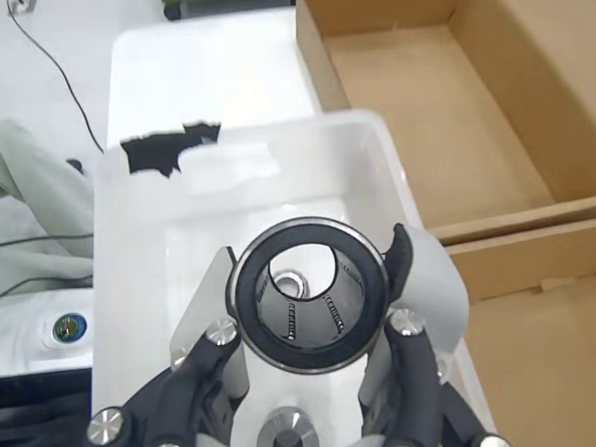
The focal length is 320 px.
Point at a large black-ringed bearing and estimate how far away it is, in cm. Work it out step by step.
Location: (367, 274)
Edges: (268, 362), (351, 227)
Apparent size = sqrt((351 - 268)^2 + (362 - 227)^2) = 158 px
Real size: about 5.1 cm
Depth = focal length * real size / apparent size = 320 * 5.1 / 158 = 10.3 cm
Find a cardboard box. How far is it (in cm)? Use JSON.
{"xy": [578, 80], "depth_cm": 27.8}
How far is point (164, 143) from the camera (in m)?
0.208
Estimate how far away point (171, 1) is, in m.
1.203
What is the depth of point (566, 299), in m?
0.266
